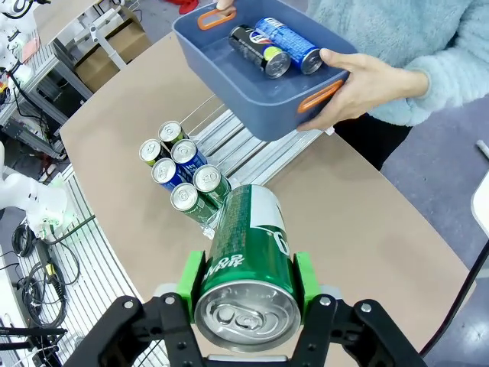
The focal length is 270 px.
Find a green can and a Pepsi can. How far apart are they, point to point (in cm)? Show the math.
Green can: at (186, 198), depth: about 47.8 cm
Pepsi can: at (166, 173), depth: about 50.2 cm
Offset across the image: about 6.2 cm
Depth offset = 50.2 - 47.8 = 2.4 cm
Total distance = sqrt(offset across the image^2 + depth offset^2) = sqrt(6.2^2 + 2.4^2) = 6.6 cm
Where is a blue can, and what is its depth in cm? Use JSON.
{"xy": [304, 53], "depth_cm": 38.8}
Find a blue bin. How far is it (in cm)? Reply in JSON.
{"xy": [270, 106], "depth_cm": 32.8}
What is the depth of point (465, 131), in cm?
141.4
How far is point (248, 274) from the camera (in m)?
0.10
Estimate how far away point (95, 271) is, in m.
0.77
